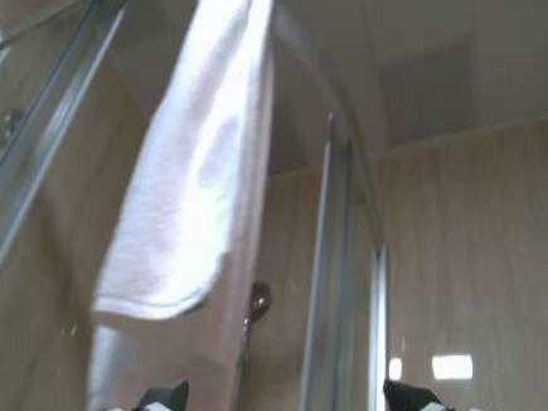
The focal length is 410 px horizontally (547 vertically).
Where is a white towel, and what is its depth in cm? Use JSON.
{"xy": [184, 204], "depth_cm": 49.4}
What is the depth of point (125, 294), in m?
0.408
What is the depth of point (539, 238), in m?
1.169
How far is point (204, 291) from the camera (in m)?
0.402
